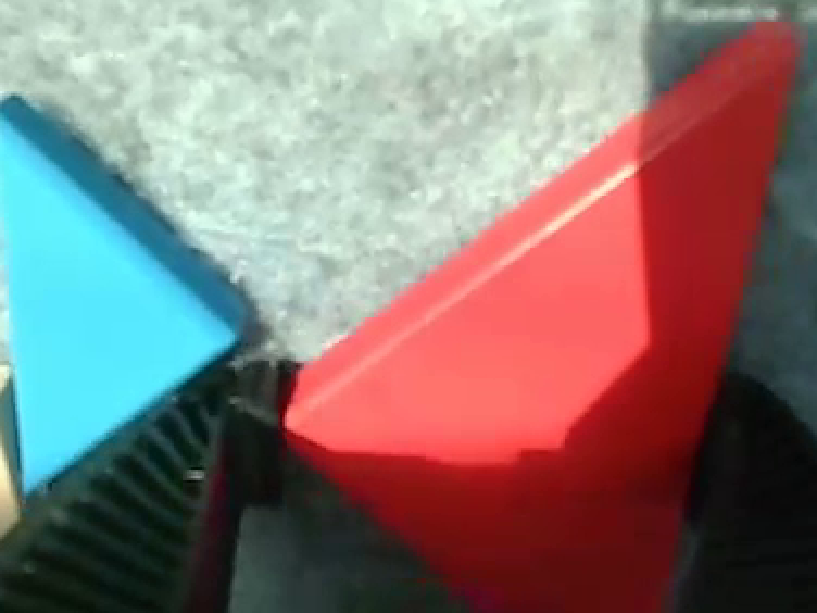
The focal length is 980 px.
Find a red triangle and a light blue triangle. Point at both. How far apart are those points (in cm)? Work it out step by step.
Red triangle: pixel (531, 370), depth ≈ 10.4 cm
Light blue triangle: pixel (85, 294), depth ≈ 10.4 cm
Offset across the image ≈ 4.8 cm
Depth offset = 10.4 − 10.4 = 0.0 cm
Distance = √(offset across the image² + depth offset²) = √(4.8² + 0.0²) = 4.8 cm
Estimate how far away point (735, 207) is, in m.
0.096
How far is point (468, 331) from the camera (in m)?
0.102
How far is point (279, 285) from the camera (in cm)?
11.3
